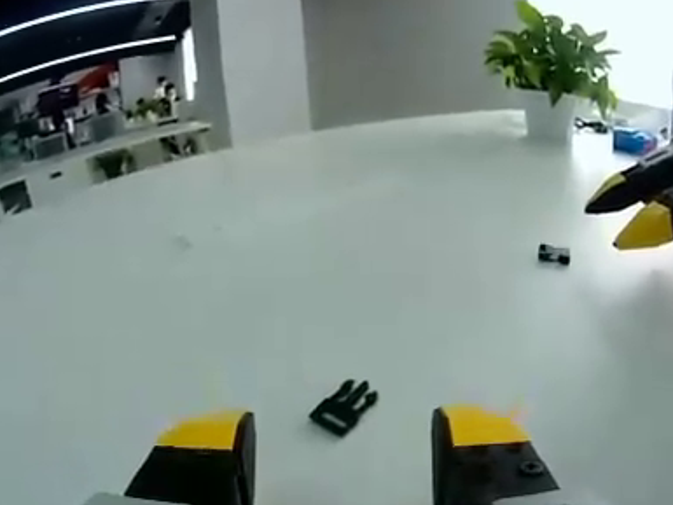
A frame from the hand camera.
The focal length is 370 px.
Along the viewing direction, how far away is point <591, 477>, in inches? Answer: 4.2
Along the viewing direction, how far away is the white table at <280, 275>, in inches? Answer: 11.2
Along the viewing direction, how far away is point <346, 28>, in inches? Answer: 100.2
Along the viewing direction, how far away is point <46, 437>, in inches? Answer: 5.3
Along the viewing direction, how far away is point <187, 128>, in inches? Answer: 91.5
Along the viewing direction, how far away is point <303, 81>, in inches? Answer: 105.1
